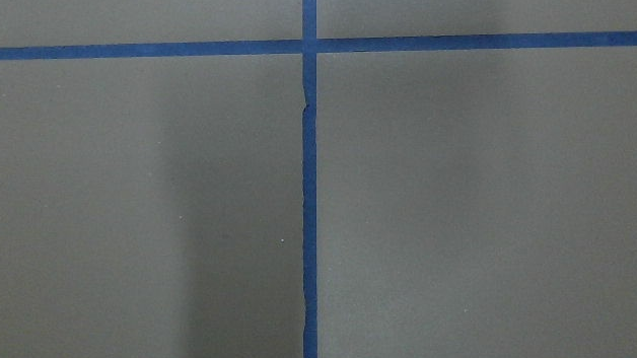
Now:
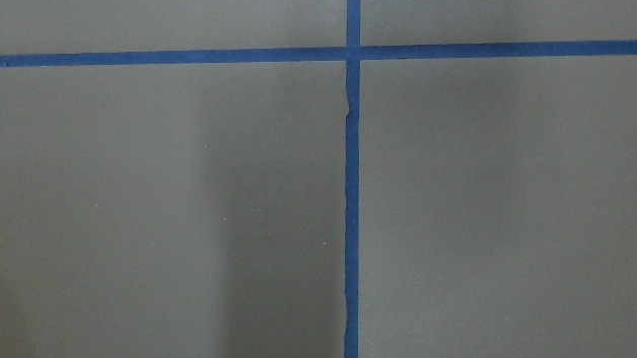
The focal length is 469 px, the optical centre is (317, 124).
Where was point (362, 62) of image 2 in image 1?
[319, 55]
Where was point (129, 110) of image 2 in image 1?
[78, 106]
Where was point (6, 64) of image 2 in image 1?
out of view
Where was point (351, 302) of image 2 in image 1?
[310, 299]
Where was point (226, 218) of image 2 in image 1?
[182, 216]
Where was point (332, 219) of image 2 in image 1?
[290, 215]
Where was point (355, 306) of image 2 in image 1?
[314, 303]
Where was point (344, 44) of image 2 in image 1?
[300, 36]
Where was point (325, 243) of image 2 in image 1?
[283, 240]
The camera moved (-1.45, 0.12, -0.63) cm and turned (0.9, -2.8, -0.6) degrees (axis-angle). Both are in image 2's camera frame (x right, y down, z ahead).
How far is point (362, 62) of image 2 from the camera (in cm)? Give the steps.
In image 1: (319, 55)
Lens distortion: small
Corrected for the turn = (319, 55) rotated by (-0.9, 2.8, 0.6) degrees = (343, 63)
Disparity in x = 343 − 362 = -19 px
Pixels from centre = 343 − 317 = 26 px
Depth = (focal length × move right − pixels from centre × move ahead) / disparity = (469 × (-1.45) − 26 × (-0.63)) / (-19) = (-680.05 − (-16.38)) / (-19) = -663.67 / (-19) = 34.9 cm
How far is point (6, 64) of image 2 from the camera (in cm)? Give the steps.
In image 1: out of view, so can't triangulate
Depth by eye ≈ 38.7 cm
